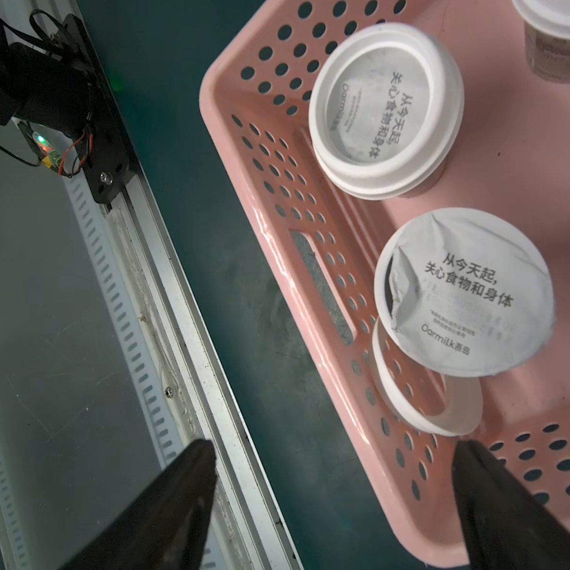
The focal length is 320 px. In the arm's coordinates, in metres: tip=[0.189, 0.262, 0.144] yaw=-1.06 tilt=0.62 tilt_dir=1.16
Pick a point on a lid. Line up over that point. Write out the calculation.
Lid: pixel (465, 301)
Going straight down, the gripper lands at: (384, 392)
Gap right in the image ~ 0.036 m
Gap up in the image ~ 0.043 m
Image right, in the arm's axes = (cos(yaw), sin(yaw)) = (cos(-1.06), sin(-1.06)) = (0.489, -0.872)
Image up, in the arm's axes = (-sin(yaw), cos(yaw)) = (0.872, 0.489)
Move = gap right * image right + gap up * image up = 0.036 * (0.489, -0.872) + 0.043 * (0.872, 0.489) = (0.055, -0.010) m
Target = tip + move = (0.189, 0.262) + (0.055, -0.010) = (0.244, 0.252) m
Length of the move = sqrt(0.055**2 + (-0.010)**2) = 0.056 m
Lined up to begin with (within 0.02 m)? 0.056 >= 0.02, so no
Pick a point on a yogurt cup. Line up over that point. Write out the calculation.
Yogurt cup: pixel (385, 111)
Going straight down, the gripper lands at: (384, 392)
Gap right in the image ~ 0.003 m
Gap up in the image ~ 0.126 m
Image right, in the arm's axes = (cos(yaw), sin(yaw)) = (cos(-1.06), sin(-1.06)) = (0.489, -0.872)
Image up, in the arm's axes = (-sin(yaw), cos(yaw)) = (0.872, 0.489)
Move = gap right * image right + gap up * image up = 0.003 * (0.489, -0.872) + 0.126 * (0.872, 0.489) = (0.111, 0.059) m
Target = tip + move = (0.189, 0.262) + (0.111, 0.059) = (0.300, 0.321) m
Length of the move = sqrt(0.111**2 + 0.059**2) = 0.126 m
Lined up to begin with (within 0.02 m)? 0.126 >= 0.02, so no
